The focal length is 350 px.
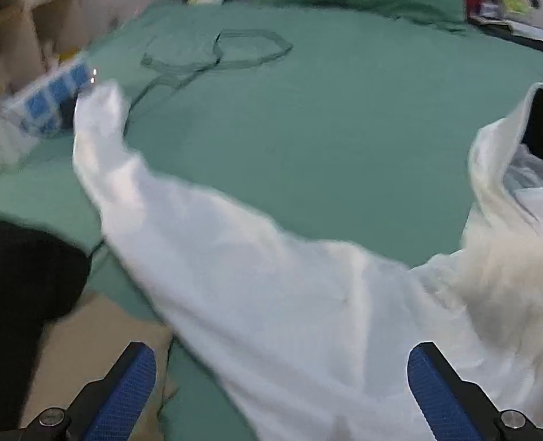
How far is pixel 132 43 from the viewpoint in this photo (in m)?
0.66

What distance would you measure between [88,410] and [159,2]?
120.8 cm

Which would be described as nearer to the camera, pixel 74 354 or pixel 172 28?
pixel 74 354

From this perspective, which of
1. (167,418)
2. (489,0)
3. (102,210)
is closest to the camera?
(167,418)

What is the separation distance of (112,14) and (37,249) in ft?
5.72

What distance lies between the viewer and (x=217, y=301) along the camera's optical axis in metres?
0.21

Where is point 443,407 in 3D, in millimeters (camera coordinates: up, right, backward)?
(-49, 46, -77)

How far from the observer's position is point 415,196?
30.8 cm

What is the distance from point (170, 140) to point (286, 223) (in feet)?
0.58

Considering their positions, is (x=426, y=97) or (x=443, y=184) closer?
(x=443, y=184)

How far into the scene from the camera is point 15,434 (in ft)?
0.19

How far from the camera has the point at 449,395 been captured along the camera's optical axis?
76mm

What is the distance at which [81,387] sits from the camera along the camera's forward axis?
13.5 cm

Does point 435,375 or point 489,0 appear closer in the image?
point 435,375

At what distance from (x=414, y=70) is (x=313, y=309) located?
50.3cm

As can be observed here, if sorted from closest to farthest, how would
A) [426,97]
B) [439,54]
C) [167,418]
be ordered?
[167,418] → [426,97] → [439,54]

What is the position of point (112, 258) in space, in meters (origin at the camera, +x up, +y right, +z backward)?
(-0.028, -0.125, -0.259)

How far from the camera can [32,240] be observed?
0.508ft

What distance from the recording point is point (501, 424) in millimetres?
59

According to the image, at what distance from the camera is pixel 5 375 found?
0.11 metres

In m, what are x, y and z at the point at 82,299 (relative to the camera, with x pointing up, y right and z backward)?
(-0.043, -0.108, -0.178)

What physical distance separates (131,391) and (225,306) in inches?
4.81

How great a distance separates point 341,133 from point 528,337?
0.917ft
